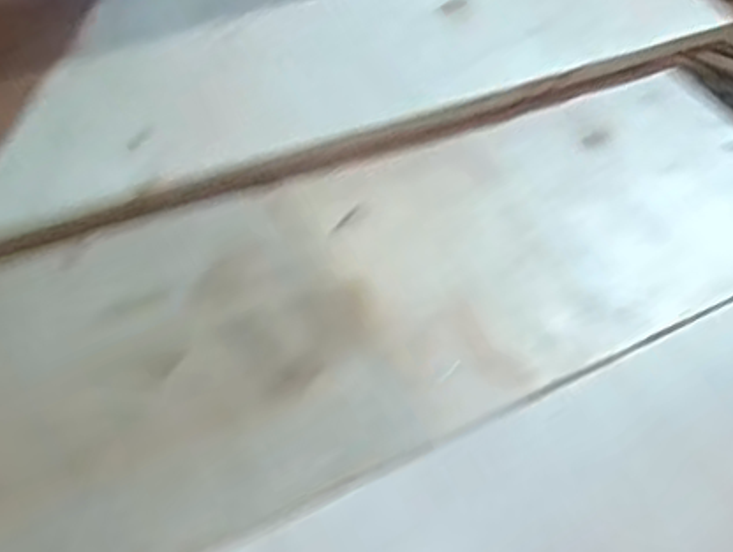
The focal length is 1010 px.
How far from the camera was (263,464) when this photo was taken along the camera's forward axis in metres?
0.250

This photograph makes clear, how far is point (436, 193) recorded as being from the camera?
30.5 centimetres

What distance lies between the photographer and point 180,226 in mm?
305

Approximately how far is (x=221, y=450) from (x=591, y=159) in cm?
14.6

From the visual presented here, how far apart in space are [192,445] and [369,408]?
4.5 centimetres

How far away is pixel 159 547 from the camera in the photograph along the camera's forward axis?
0.236 metres

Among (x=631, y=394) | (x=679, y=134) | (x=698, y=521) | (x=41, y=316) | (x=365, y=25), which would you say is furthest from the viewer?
(x=365, y=25)

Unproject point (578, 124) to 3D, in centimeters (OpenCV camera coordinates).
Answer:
(6.9, -5.0, 32.4)

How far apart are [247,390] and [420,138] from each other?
4.12 inches

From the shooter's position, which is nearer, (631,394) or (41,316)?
(631,394)

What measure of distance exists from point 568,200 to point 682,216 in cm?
3.4

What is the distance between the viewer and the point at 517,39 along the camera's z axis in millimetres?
353

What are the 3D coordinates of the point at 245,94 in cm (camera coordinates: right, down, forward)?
(-4.1, -6.1, 33.9)

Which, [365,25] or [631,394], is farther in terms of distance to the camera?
[365,25]

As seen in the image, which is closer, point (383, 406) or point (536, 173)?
point (383, 406)

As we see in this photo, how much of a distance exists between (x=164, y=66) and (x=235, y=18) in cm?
4.0

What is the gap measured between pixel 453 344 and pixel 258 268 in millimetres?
63

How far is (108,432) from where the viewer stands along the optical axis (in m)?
0.260

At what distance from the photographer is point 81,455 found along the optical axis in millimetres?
256

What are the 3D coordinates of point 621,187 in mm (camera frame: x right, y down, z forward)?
(78, -27, 304)

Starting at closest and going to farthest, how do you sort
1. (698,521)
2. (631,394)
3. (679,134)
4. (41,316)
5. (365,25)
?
1. (698,521)
2. (631,394)
3. (41,316)
4. (679,134)
5. (365,25)

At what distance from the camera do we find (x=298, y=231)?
300 mm

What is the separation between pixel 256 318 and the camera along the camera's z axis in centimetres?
28.1
